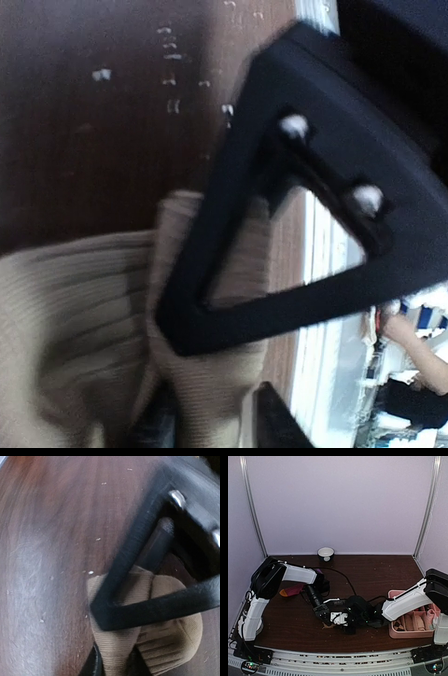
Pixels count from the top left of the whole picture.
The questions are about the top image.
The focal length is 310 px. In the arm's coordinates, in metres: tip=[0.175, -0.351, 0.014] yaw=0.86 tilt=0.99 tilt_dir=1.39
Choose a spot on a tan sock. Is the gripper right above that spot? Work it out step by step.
Tan sock: pixel (28, 346)
Where the gripper would land: (180, 383)
Error right in the picture: about -0.053 m
Error up in the picture: about 0.027 m
Picture right, in the arm's axes = (cos(yaw), sin(yaw)) = (cos(0.86), sin(0.86)) = (0.652, 0.758)
Picture up, in the arm's axes = (-sin(yaw), cos(yaw)) = (-0.758, 0.652)
Move = error right * picture right + error up * picture up = -0.053 * (0.652, 0.758) + 0.027 * (-0.758, 0.652) = (-0.055, -0.023) m
New position = tip + move = (0.175, -0.351) + (-0.055, -0.023) = (0.120, -0.374) m
Length of the move = sqrt((-0.055)^2 + (-0.023)^2) = 0.060 m
Lined up (within 0.02 m)? 0.060 >= 0.02, so no
